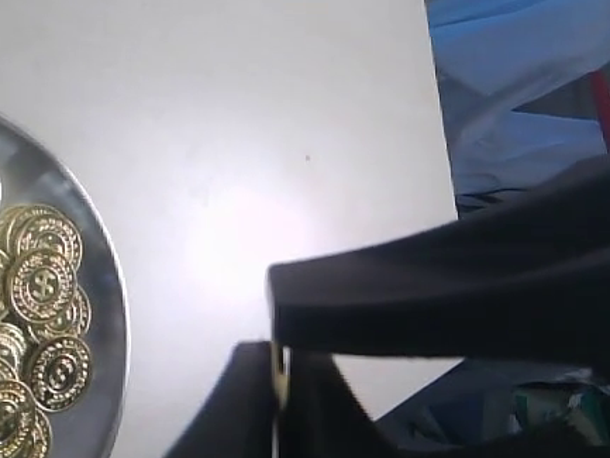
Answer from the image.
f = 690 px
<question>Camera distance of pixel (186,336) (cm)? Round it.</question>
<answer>about 41 cm</answer>
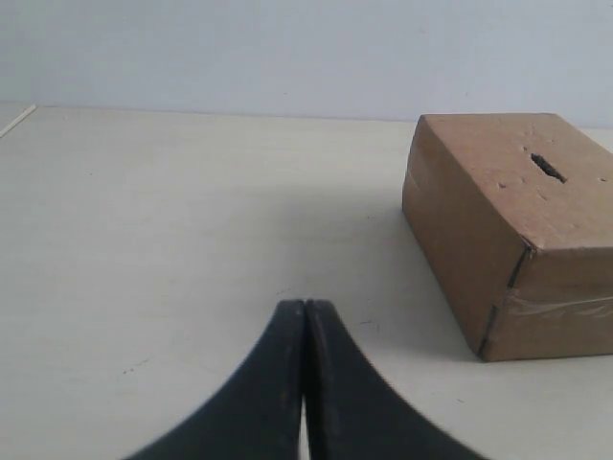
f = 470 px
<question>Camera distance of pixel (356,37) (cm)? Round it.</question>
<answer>about 61 cm</answer>
